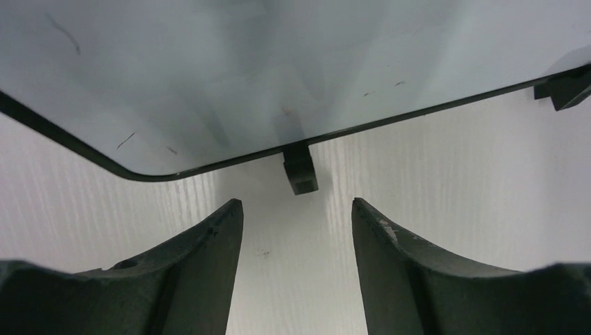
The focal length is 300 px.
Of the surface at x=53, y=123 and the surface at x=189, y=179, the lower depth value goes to the surface at x=53, y=123.
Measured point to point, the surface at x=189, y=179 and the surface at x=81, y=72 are 9.4 cm apart.
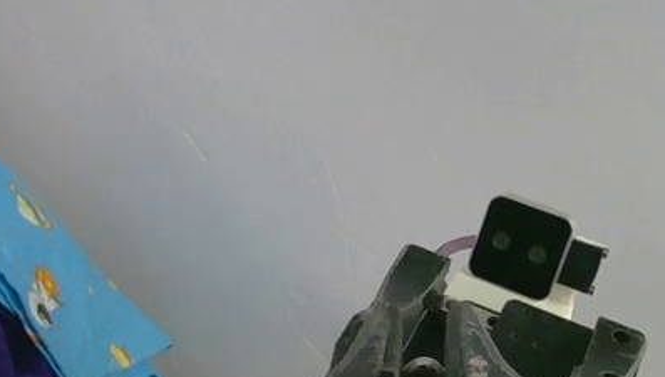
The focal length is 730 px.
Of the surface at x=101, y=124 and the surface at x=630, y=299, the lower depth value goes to the surface at x=630, y=299.
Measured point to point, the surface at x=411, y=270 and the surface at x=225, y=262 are 52.9 cm apart.
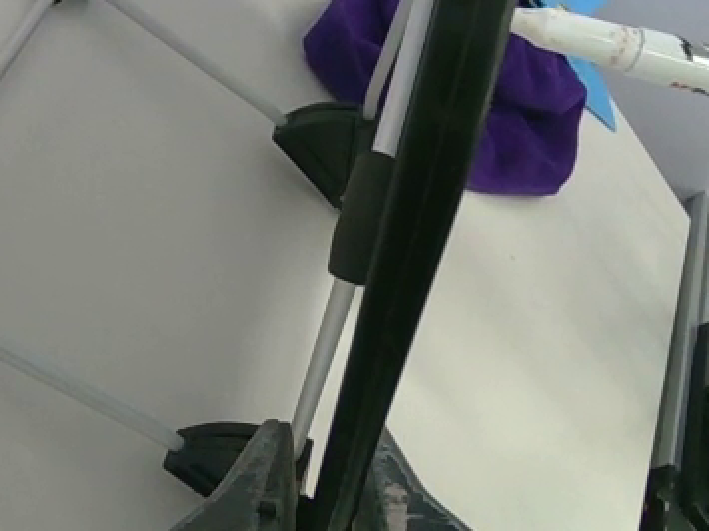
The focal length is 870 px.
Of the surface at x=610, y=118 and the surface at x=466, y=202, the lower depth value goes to the surface at x=466, y=202.
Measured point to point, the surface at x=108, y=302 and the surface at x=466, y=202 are 24.6 cm apart.
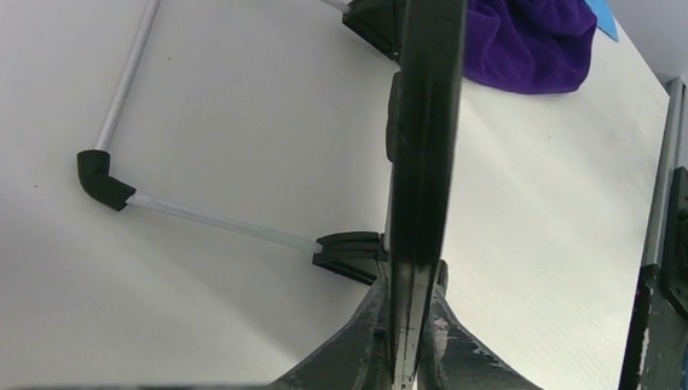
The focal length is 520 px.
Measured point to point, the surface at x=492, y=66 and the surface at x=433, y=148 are 36.2 cm apart.
